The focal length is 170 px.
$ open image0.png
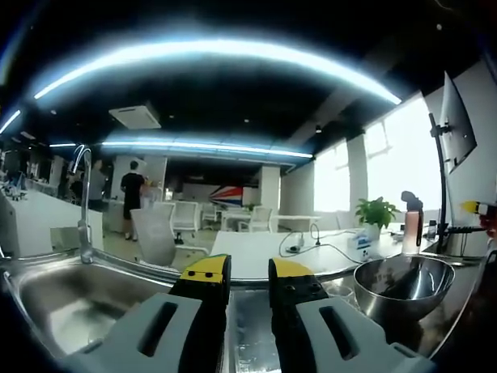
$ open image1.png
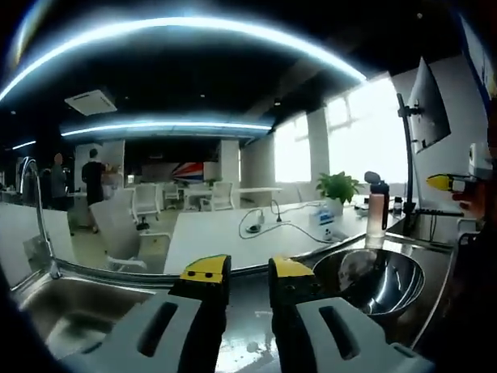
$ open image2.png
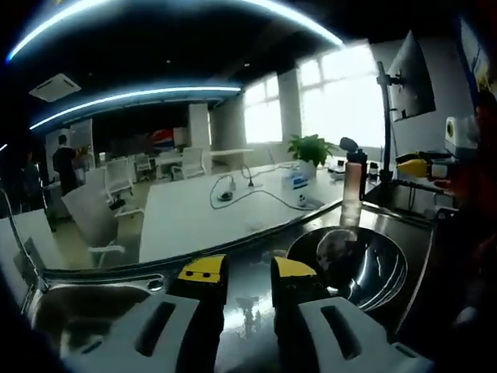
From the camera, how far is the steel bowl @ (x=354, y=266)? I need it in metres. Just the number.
0.22
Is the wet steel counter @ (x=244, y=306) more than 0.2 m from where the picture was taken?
Yes.
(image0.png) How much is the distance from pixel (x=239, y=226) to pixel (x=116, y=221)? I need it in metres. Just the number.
2.96
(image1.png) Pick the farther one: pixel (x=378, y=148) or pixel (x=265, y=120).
pixel (x=265, y=120)
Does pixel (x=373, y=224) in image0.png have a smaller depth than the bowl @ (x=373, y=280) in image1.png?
No.
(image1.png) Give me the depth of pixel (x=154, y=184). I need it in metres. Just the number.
2.70
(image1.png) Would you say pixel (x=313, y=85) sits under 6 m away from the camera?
Yes.
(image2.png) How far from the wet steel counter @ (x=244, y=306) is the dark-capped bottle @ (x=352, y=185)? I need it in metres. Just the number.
0.45
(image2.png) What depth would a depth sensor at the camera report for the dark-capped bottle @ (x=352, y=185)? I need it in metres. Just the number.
0.46
